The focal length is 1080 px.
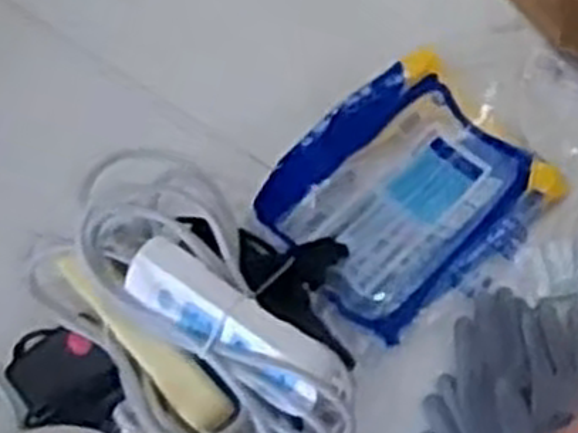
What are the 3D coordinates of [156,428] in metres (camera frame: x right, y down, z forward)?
(-0.098, 0.160, 0.841)

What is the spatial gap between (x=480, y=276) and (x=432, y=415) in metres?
0.128

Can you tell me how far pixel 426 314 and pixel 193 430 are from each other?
23.2 centimetres

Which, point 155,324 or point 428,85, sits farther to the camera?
point 428,85

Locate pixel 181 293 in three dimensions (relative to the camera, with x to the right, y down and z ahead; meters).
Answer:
(-0.078, 0.056, 0.814)

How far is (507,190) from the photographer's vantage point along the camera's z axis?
97.9cm

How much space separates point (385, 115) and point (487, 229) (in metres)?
0.140

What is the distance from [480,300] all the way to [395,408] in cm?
11.8

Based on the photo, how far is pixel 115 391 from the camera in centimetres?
89.8

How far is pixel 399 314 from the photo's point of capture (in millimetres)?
946

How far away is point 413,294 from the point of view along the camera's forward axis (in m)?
0.956

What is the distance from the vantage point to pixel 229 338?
801 mm

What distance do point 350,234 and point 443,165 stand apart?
0.369ft

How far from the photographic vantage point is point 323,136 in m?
0.980

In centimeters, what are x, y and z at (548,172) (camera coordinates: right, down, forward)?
(23.6, -4.0, 96.3)

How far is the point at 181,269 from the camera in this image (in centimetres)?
81.6

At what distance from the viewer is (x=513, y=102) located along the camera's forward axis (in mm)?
1025

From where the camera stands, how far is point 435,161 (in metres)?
1.015

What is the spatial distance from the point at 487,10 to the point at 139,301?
506 mm
